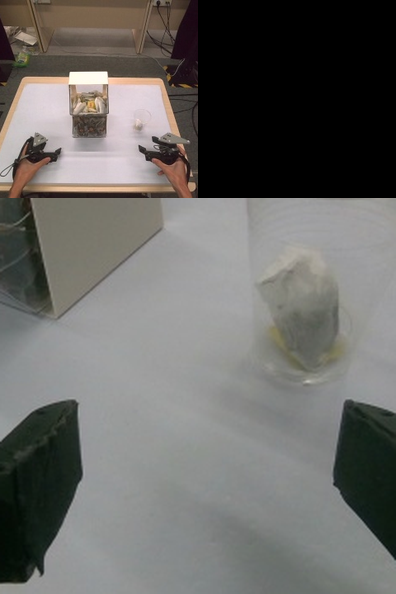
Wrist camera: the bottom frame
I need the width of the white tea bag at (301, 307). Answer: Around 2.9 cm.
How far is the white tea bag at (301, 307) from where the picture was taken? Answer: Around 14.9 cm.
